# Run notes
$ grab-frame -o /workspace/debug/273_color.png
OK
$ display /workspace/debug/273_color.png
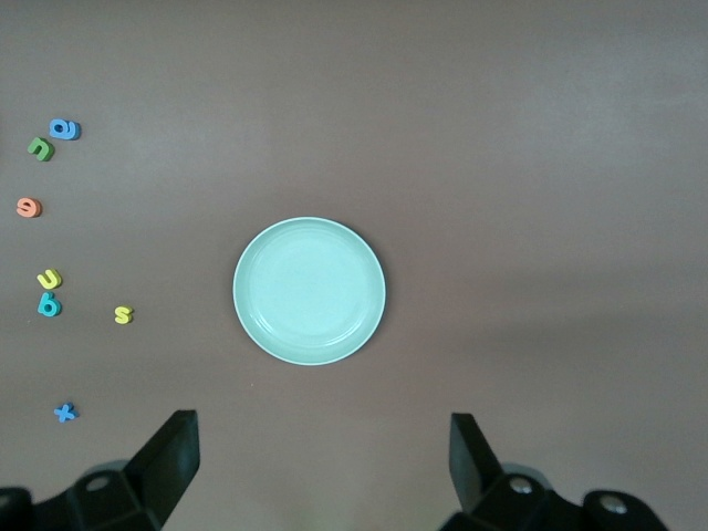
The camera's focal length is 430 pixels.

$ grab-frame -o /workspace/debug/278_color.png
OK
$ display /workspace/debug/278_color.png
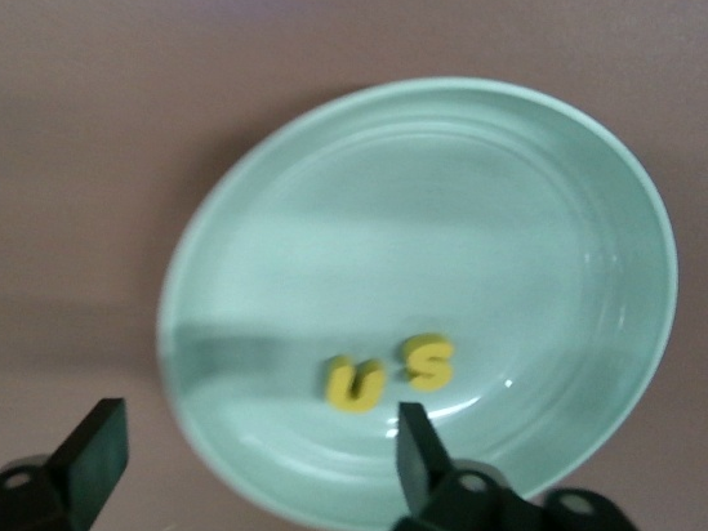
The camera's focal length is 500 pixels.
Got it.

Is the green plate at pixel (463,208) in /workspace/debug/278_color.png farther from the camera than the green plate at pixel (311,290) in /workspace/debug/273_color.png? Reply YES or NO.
NO.
